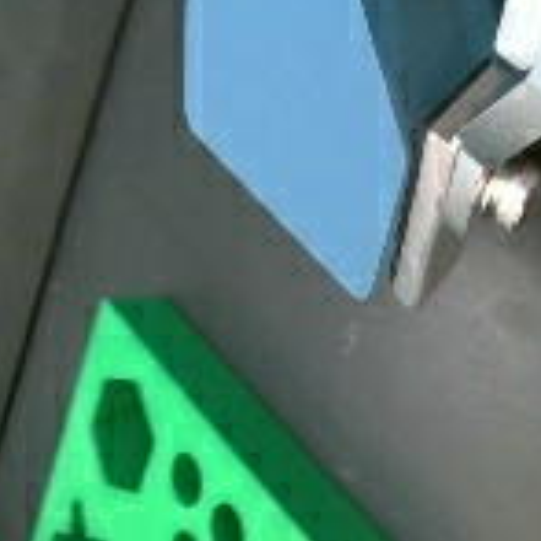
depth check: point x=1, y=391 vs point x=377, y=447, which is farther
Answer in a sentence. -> In this photo, of point x=1, y=391 and point x=377, y=447, the more distant one is point x=1, y=391.
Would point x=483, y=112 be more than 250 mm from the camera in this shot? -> No.
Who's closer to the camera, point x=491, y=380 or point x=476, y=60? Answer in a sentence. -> Looking at point x=491, y=380 and point x=476, y=60, the camera sits closer to point x=476, y=60.
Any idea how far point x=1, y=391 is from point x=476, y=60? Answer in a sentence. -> Measured in 3D, the distance from point x=1, y=391 to point x=476, y=60 is 451 mm.
